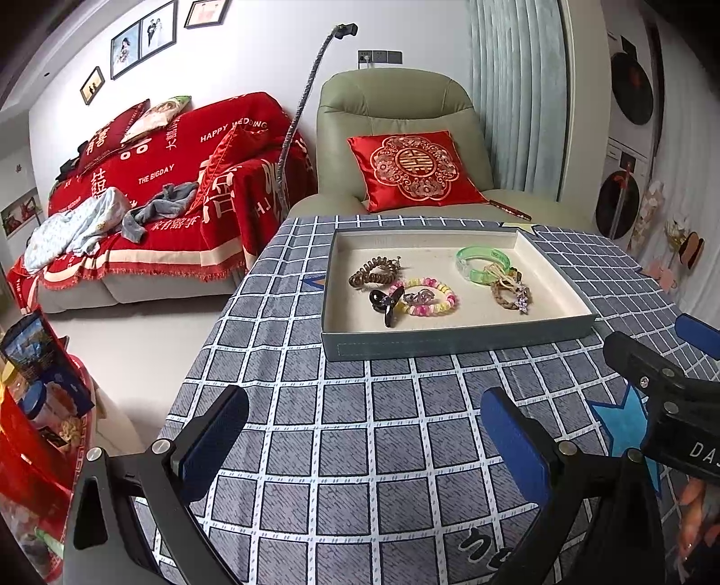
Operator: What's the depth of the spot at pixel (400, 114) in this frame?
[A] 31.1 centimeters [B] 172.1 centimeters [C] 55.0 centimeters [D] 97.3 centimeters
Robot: D
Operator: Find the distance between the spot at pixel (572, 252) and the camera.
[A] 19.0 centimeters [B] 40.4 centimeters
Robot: B
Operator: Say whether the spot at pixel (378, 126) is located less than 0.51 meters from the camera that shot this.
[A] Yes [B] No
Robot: B
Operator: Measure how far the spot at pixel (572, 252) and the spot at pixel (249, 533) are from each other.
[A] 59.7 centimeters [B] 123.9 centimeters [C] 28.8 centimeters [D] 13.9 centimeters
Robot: A
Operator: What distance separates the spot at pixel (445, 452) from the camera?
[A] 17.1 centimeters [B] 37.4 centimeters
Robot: A
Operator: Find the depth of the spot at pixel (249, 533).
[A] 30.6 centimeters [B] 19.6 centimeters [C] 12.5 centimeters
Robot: C
